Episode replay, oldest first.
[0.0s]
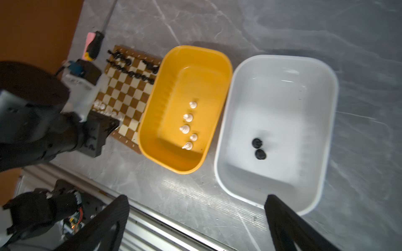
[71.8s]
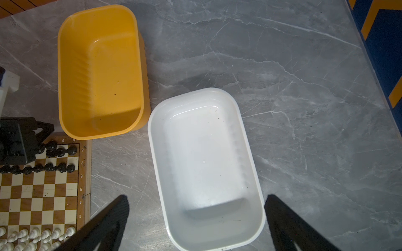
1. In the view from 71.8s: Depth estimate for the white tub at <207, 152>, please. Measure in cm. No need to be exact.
30
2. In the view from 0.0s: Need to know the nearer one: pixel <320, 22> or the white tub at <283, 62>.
white tub at <283, 62>
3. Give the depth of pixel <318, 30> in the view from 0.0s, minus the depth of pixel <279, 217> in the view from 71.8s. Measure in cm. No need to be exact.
22
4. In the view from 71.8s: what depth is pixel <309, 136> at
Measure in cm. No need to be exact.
29
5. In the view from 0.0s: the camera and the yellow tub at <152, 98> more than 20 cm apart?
yes
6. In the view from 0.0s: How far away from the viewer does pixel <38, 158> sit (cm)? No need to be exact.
19
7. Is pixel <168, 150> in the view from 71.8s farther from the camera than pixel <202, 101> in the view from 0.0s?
no
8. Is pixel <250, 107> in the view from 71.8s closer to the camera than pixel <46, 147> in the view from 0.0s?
no
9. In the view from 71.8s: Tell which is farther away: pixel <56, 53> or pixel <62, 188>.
pixel <56, 53>
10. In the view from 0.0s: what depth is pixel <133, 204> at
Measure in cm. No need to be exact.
37
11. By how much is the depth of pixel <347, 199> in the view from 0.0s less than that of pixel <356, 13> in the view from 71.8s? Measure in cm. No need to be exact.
11
